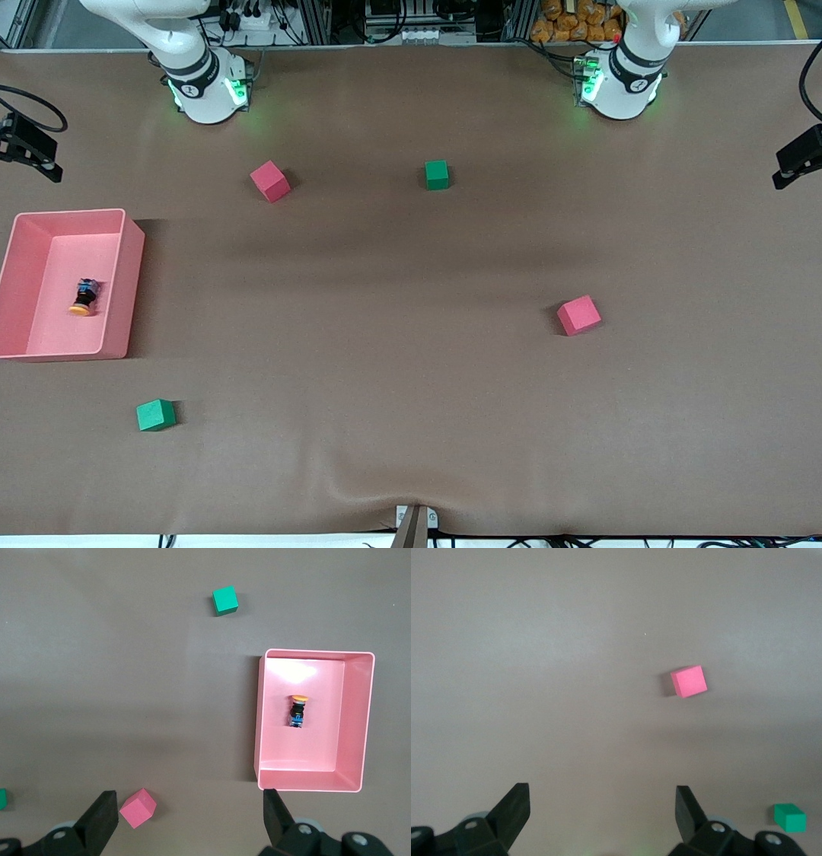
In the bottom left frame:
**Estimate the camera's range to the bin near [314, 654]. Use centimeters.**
58.8 cm or so.

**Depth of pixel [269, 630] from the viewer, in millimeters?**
Estimated at 630 mm.

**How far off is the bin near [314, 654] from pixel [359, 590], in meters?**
Roughly 0.212 m.

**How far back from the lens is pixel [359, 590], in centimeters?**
Roughly 61.6 cm from the viewpoint.

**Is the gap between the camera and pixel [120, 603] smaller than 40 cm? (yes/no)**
no

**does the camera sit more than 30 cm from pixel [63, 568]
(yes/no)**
yes

